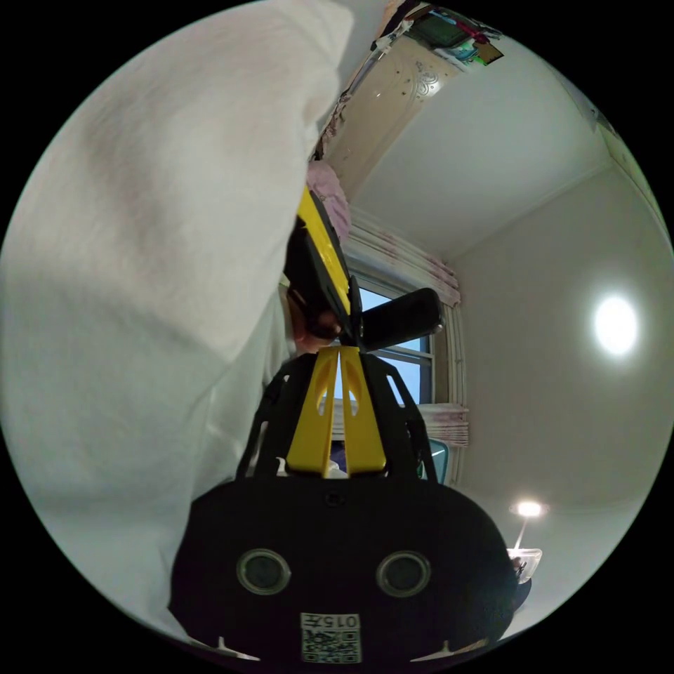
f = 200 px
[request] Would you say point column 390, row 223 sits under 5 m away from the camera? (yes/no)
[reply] yes
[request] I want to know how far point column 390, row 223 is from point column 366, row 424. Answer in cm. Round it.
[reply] 379 cm
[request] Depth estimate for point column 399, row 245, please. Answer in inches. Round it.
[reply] 115 in
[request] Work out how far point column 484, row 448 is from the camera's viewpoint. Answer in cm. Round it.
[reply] 222 cm
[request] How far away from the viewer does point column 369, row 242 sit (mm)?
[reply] 2649 mm
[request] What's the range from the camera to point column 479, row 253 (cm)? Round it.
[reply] 290 cm
